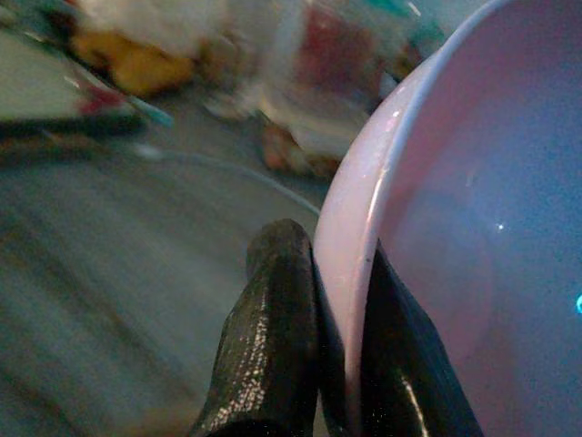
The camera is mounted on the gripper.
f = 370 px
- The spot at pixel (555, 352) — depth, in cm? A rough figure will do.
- around 14 centimeters
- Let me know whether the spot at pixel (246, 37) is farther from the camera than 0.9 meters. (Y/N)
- N
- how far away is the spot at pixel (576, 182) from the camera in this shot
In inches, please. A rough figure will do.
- around 5 inches
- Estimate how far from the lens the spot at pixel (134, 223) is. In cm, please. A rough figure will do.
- around 28 centimeters
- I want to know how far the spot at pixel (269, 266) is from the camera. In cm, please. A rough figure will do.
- around 7 centimeters
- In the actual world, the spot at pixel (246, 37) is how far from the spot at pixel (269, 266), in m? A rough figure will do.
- around 0.45 meters
